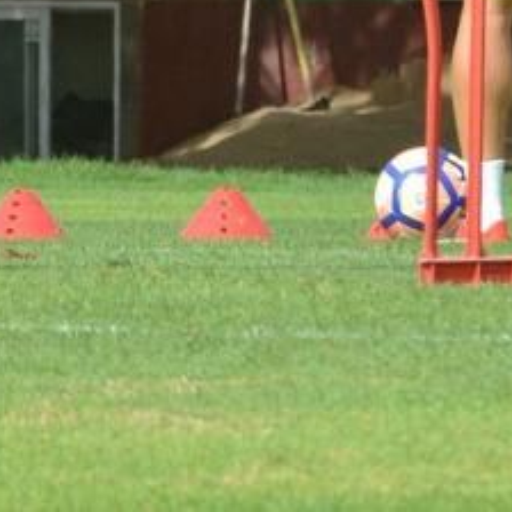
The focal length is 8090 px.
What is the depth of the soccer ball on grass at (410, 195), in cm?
1942.2
